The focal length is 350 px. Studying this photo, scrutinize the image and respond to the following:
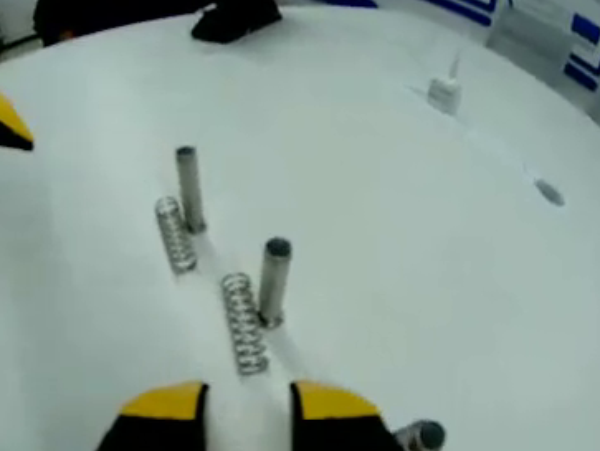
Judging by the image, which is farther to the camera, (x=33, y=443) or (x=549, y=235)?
(x=549, y=235)

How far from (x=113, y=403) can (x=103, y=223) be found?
12.1 centimetres

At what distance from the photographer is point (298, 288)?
192mm

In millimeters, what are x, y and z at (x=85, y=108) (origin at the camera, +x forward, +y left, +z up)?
(305, 226, 127)

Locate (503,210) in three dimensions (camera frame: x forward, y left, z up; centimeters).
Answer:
(27.0, -18.1, 1.2)

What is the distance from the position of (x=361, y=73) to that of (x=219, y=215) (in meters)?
0.321

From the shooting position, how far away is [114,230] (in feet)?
0.658

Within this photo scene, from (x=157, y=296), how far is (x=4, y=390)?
105 mm

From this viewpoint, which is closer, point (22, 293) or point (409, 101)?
point (22, 293)

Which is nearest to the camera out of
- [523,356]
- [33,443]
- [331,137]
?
[33,443]

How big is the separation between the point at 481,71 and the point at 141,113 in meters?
0.619

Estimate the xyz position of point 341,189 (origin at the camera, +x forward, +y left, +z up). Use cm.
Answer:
(25.7, -3.1, 2.7)

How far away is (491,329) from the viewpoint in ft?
0.616

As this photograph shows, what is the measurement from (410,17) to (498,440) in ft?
3.449

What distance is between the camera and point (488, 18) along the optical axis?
1620 mm

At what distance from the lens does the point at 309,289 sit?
19.2 cm

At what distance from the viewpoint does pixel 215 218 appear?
0.720 ft

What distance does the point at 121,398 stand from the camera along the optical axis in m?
0.132

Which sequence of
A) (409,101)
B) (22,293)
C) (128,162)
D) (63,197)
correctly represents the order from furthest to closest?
(409,101) → (128,162) → (63,197) → (22,293)

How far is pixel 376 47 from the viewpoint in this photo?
54.2cm

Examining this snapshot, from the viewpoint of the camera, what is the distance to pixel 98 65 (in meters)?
0.393

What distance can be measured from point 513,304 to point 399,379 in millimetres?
107

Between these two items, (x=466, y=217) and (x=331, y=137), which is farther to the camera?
(x=331, y=137)
